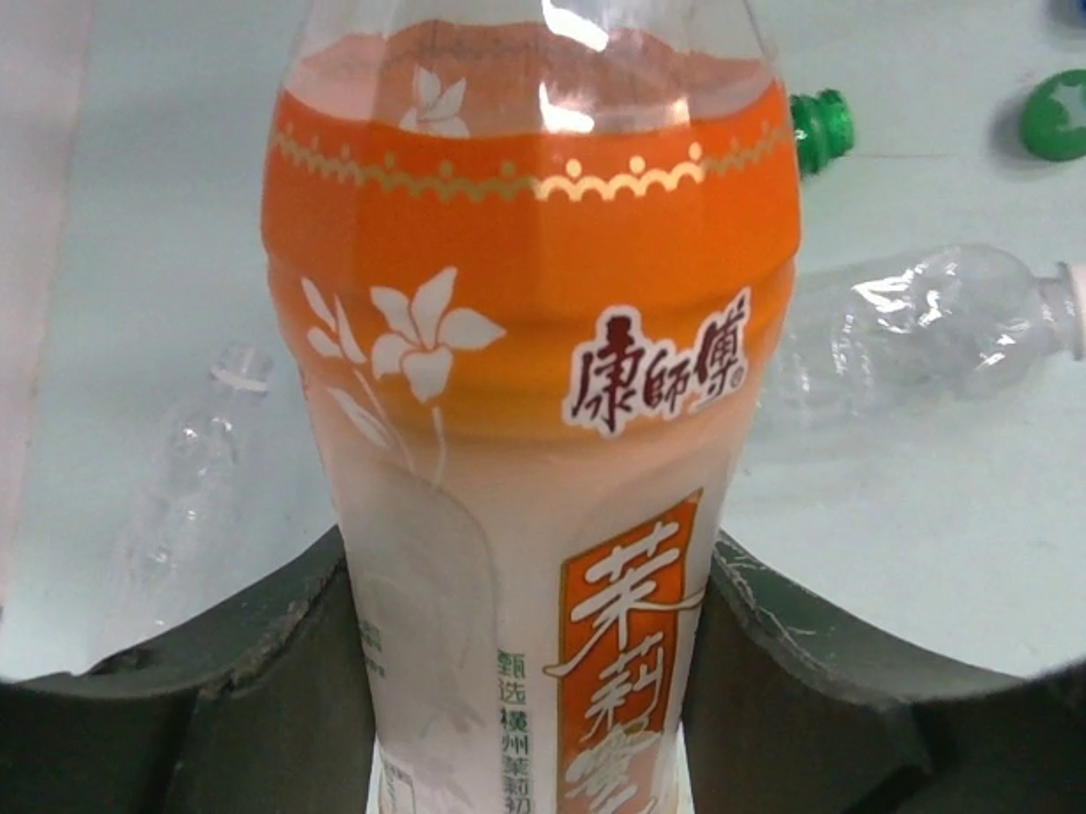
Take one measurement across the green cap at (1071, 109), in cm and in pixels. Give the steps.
True size ≈ 3.1 cm
Edges: (1071, 69), (1071, 159)
Size in pixels = 159 - 69 = 90 px
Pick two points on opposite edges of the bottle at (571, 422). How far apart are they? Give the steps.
True size ≈ 4.9 cm
Edges: (312, 422), (748, 422)
Size in pixels = 748 - 312 = 436 px
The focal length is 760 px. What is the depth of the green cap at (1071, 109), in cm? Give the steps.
Distance = focal length × true size / size in pixels = 760 × 3.1 / 90 = 26.2 cm
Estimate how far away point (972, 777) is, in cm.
4.9
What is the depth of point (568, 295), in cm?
6.5
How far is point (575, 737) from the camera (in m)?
0.10
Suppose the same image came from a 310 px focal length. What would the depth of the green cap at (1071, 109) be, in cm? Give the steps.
Distance = focal length × true size / size in pixels = 310 × 3.1 / 90 = 10.7 cm
